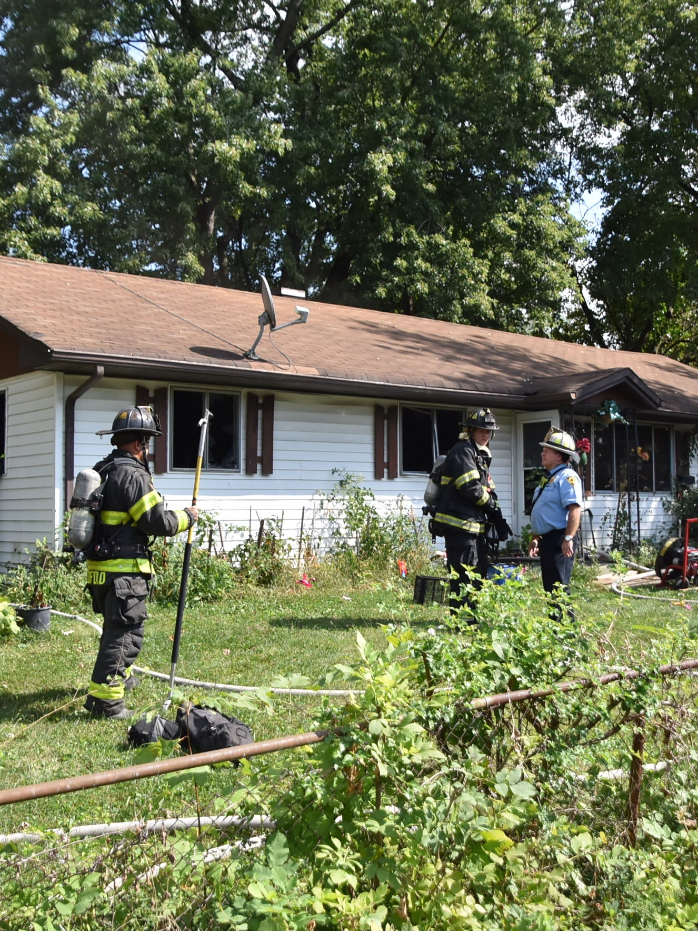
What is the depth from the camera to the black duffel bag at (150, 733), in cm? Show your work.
Edge pixels: (127, 734), (178, 725)
Real span parallel to the image plane ≈ 27.0 cm
Apparent span = √((178 − 127)² + (734 − 725)²) = 52 px
Focal length ≈ 1010 px
Depth = focal length × real span ÷ apparent span = 1010 × 27.0 ÷ 52 = 524.4 cm
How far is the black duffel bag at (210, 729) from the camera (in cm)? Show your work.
Edge pixels: (181, 743), (251, 729)
Real span parallel to the image plane ≈ 32.7 cm
Apparent span = √((251 − 181)² + (743 − 729)²) = 71 px
Depth = focal length × real span ÷ apparent span = 1010 × 32.7 ÷ 71 = 465.2 cm
